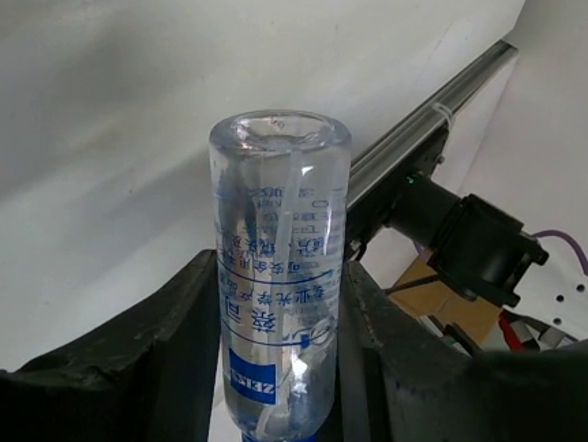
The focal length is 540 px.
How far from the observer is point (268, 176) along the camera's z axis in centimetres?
11.6

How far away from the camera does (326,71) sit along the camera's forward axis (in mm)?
311

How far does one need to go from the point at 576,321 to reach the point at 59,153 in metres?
0.441

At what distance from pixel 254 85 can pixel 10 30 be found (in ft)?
0.417

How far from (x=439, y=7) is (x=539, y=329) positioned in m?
0.302

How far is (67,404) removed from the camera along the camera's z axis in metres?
0.052

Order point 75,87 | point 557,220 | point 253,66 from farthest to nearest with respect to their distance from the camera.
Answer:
point 557,220 > point 253,66 > point 75,87

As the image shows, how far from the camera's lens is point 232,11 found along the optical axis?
21.8cm

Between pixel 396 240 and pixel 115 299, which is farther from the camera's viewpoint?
pixel 396 240

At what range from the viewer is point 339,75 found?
0.326 meters

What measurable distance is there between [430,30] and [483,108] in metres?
0.308

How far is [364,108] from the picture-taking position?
390 mm

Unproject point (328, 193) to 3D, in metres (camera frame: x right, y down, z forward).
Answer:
(0.008, -0.006, 0.121)

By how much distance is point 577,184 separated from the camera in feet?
2.403

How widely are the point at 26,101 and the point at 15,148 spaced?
0.016 meters

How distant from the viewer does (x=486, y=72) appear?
2.007ft

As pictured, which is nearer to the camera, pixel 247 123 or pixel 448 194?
pixel 247 123

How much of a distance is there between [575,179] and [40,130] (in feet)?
2.397

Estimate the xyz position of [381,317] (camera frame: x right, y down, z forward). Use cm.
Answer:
(1.6, 1.7, 9.7)

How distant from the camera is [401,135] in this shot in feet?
1.631

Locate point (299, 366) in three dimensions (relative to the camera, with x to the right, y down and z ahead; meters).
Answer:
(0.001, 0.038, 0.143)

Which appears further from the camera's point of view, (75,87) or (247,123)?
(75,87)

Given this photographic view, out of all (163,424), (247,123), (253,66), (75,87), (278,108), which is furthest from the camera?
(278,108)
